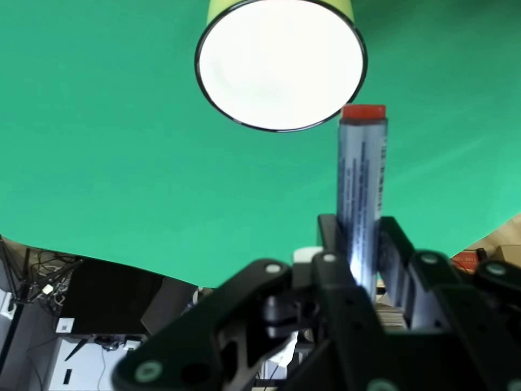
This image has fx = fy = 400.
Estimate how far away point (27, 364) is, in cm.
231.6
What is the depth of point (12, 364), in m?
2.185
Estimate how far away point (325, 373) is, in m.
0.083
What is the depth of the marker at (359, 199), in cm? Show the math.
Actual span ≈ 1.7 cm
Opposite edges: (337, 198), (381, 201)
Span in pixels = √((381 - 337)² + (201 - 198)²) = 44 px
Depth = focal length × actual span / span in pixels = 400 × 1.7 / 44 = 15.5 cm
